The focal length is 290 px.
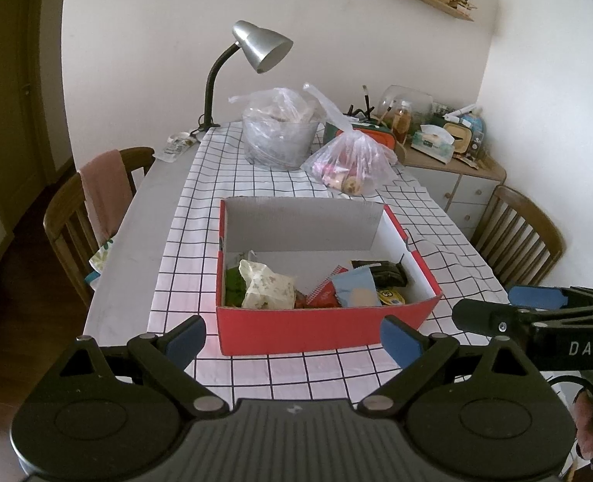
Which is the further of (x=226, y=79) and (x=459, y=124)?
(x=459, y=124)

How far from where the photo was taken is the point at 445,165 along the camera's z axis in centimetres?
99.9

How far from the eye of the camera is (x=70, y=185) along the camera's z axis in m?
0.580

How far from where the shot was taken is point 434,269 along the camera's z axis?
1.779 feet

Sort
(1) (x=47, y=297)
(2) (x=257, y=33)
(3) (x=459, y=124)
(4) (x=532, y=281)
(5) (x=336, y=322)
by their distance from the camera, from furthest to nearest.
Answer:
(1) (x=47, y=297), (3) (x=459, y=124), (4) (x=532, y=281), (2) (x=257, y=33), (5) (x=336, y=322)

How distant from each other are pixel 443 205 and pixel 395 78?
57.5cm

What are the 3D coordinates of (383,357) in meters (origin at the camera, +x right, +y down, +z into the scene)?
(0.124, 0.166, 0.377)

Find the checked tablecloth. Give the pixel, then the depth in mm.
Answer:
(189, 239), 515 mm

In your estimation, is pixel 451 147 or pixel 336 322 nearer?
pixel 336 322

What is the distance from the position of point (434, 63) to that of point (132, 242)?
4.363 ft

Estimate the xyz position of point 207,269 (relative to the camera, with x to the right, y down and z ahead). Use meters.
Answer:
(-0.149, 0.046, 0.465)

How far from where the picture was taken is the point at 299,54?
0.925 m

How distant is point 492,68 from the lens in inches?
38.83

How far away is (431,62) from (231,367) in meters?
1.351

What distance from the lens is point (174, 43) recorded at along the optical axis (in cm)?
79.4

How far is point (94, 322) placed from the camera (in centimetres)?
34.5

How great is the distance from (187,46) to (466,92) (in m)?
1.266

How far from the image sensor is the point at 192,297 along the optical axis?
16.34 inches

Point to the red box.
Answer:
(324, 334)
